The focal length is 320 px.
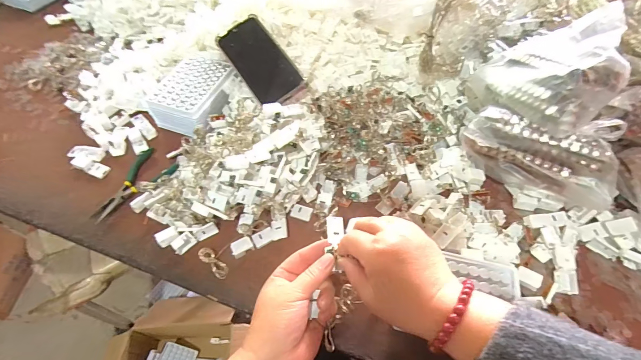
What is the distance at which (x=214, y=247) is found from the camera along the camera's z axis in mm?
405

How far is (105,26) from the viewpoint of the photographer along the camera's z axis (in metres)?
0.689

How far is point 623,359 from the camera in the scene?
200 millimetres

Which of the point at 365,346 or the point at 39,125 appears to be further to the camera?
the point at 39,125

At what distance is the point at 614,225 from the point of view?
14.74 inches

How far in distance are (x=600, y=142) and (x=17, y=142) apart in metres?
0.826

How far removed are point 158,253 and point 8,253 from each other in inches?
43.30

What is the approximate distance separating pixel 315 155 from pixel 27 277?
129.9 centimetres

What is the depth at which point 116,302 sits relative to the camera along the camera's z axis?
110.7 cm

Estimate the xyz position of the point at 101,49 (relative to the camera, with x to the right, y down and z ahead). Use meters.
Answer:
(-0.447, -0.266, 0.650)

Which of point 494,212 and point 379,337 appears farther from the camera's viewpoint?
point 494,212

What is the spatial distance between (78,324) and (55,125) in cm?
85.9

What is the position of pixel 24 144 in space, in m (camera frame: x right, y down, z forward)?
(-0.481, -0.057, 0.516)

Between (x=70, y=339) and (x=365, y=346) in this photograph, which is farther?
(x=70, y=339)

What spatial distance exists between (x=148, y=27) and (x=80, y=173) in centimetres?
37.4

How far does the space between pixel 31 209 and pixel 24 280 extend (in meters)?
0.987

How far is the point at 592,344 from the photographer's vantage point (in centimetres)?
20.9

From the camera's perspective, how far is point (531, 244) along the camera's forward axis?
0.387 meters

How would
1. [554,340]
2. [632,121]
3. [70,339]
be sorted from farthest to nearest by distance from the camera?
[70,339] → [632,121] → [554,340]

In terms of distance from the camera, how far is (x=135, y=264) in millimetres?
398

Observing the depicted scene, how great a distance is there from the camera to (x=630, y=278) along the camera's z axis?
1.233 ft

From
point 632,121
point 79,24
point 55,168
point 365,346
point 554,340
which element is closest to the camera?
point 554,340

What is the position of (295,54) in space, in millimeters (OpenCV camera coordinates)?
(-40, -205, 517)
